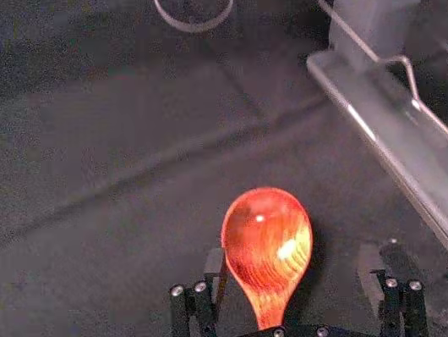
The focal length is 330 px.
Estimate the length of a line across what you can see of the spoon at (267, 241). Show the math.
Actual size ~ 7.7 cm
Endpoints: (255, 190), (284, 308)
Size in the image = sqrt((284 - 255)**2 + (308 - 190)**2) = 122 px
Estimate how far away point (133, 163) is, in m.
0.294
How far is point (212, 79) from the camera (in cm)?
35.7
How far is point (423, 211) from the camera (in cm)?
25.5
